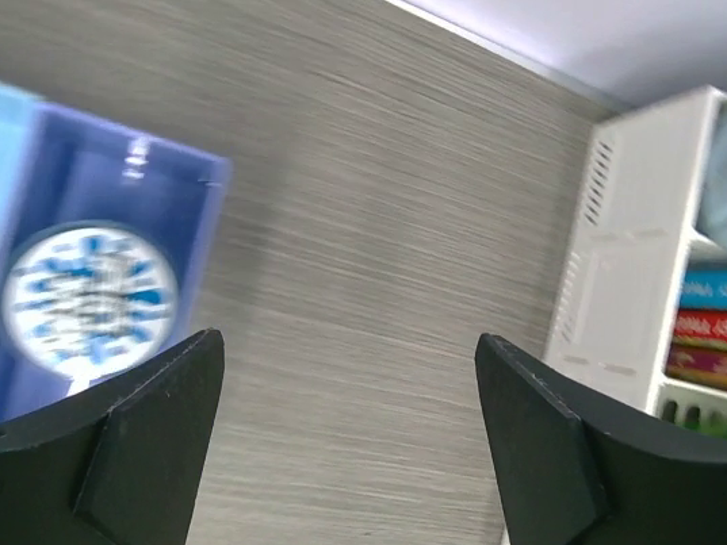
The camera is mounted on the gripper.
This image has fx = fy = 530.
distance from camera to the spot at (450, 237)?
~340 mm.
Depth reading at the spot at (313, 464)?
~310 mm.
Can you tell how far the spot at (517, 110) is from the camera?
~357 mm.
